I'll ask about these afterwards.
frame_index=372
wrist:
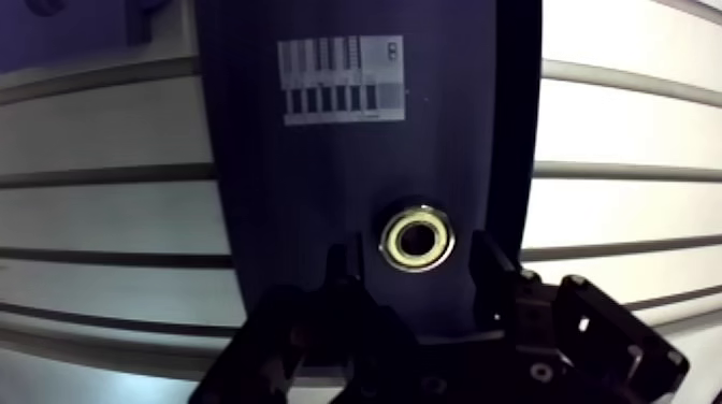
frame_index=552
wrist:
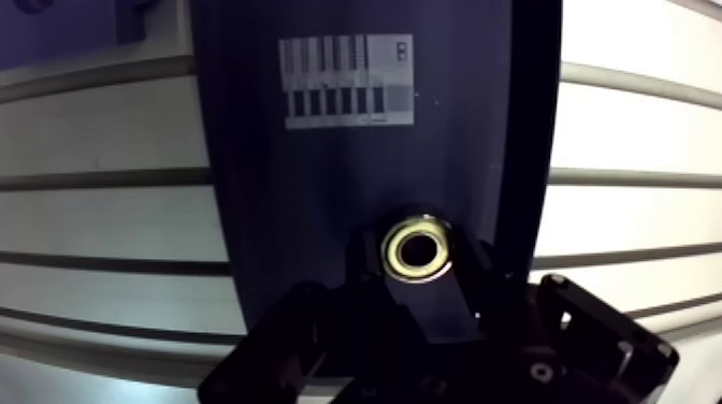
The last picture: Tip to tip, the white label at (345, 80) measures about 0.050 metres.
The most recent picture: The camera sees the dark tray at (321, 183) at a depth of 0.170 metres.
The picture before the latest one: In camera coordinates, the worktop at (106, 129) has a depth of 0.174 metres.
